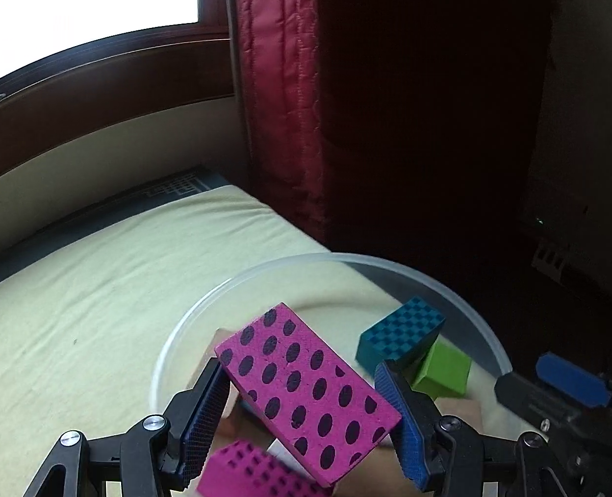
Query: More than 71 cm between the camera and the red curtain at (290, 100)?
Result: no
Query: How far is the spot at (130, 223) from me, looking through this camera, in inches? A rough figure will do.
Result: It's about 13 in away.
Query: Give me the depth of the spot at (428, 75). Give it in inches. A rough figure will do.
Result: Approximately 14 in.
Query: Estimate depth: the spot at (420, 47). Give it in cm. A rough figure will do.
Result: I'd estimate 33 cm.
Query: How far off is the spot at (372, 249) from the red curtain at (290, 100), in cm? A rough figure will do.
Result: My estimate is 26 cm.
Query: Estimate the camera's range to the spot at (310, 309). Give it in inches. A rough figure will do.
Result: The depth is 9 in.
